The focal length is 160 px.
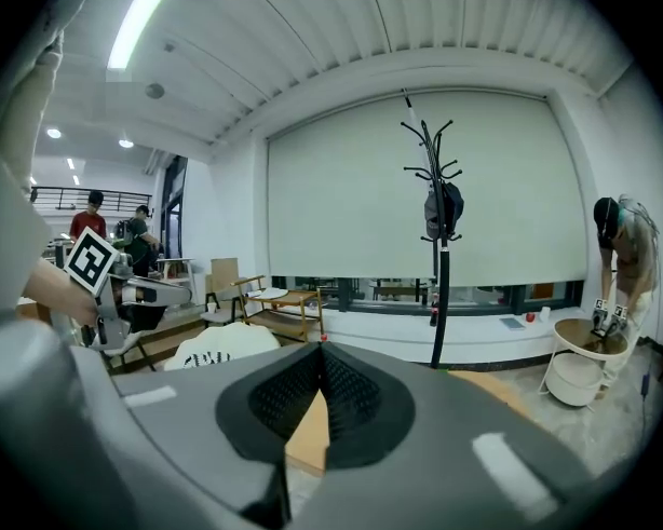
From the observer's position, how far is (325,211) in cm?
154.2

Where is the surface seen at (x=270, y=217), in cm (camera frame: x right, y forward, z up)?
(-72.8, 183.1, 57.1)

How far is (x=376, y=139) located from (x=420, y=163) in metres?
0.464

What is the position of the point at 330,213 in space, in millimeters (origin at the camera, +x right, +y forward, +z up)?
(-3, 1523, 498)

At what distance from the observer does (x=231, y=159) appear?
1775 millimetres

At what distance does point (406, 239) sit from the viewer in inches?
50.56

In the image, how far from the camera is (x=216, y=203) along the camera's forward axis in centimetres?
196.4

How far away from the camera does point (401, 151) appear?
47.20 inches

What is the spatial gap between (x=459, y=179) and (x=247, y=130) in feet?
7.895

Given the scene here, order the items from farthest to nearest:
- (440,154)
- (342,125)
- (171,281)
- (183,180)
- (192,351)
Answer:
1. (183,180)
2. (171,281)
3. (342,125)
4. (440,154)
5. (192,351)

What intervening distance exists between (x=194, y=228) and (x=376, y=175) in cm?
298.7

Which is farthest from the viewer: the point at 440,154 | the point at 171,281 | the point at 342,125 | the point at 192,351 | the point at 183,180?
the point at 183,180

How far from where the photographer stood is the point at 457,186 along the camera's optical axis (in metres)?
1.061

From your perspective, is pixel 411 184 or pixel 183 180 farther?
pixel 183 180

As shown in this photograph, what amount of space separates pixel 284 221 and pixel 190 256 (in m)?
2.251

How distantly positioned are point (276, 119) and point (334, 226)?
149.4 centimetres

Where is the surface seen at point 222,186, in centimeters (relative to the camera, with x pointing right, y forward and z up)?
(-151.7, 187.9, 111.0)

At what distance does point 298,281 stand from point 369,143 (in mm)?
1846

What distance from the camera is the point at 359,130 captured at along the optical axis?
4.285 ft

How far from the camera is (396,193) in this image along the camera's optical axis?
4.162ft

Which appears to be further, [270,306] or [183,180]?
[183,180]

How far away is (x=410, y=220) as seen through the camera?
4.114ft

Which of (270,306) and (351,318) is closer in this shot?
(351,318)
